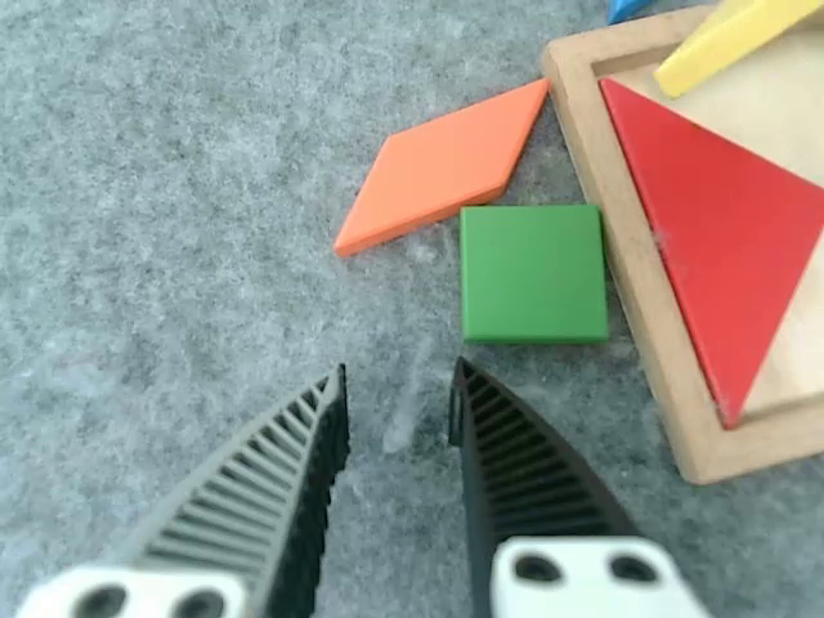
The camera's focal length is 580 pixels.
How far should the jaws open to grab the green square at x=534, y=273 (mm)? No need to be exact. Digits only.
36
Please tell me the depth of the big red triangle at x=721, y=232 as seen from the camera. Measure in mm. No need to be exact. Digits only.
148
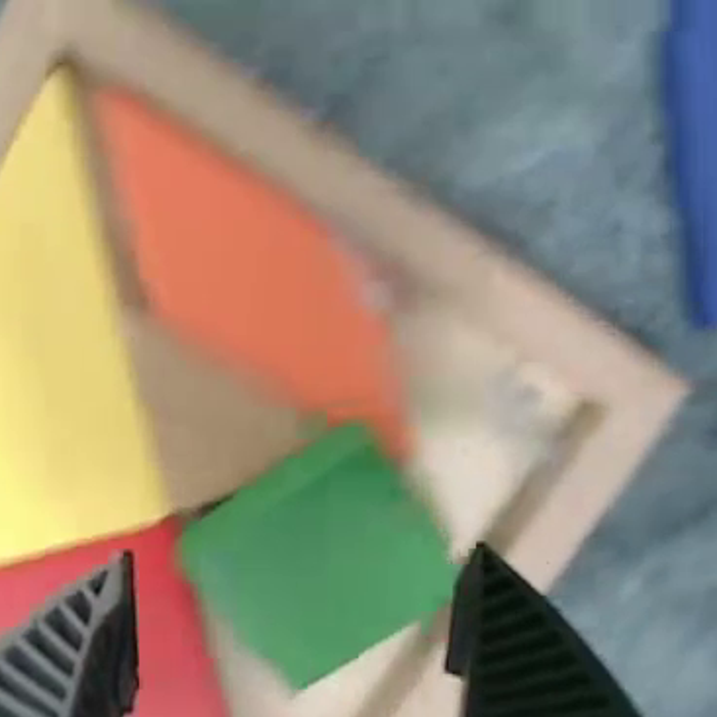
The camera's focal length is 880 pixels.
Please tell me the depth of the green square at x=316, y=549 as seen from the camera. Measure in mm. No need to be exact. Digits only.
143
